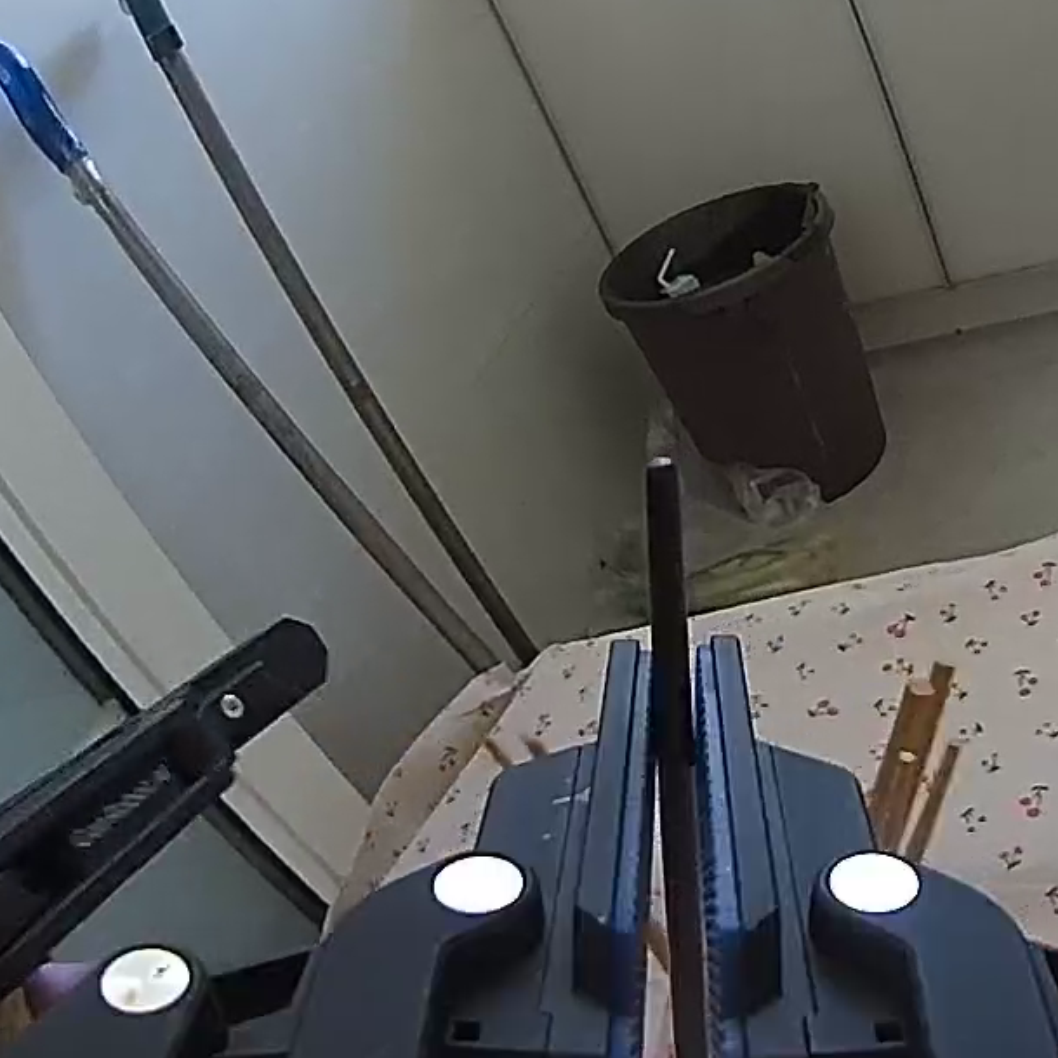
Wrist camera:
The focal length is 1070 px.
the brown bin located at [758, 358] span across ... 214 mm
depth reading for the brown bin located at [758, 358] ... 1056 mm
